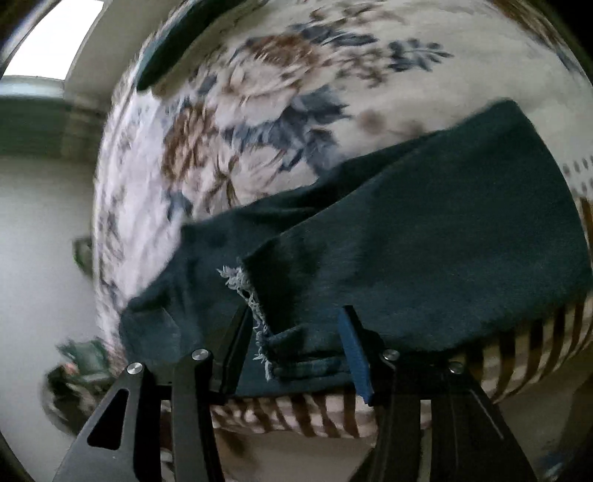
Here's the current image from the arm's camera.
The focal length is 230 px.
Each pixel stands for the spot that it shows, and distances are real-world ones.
Question: What's the length of the vector from the point at (x=201, y=291) to the point at (x=259, y=290)?
Answer: about 81 millimetres

Question: What's the length of the vector from the point at (x=275, y=251) to the point at (x=355, y=62)?
Answer: about 198 millimetres

Question: What's the length of the vector from the point at (x=417, y=196) to the point at (x=223, y=101)?
Answer: about 263 millimetres

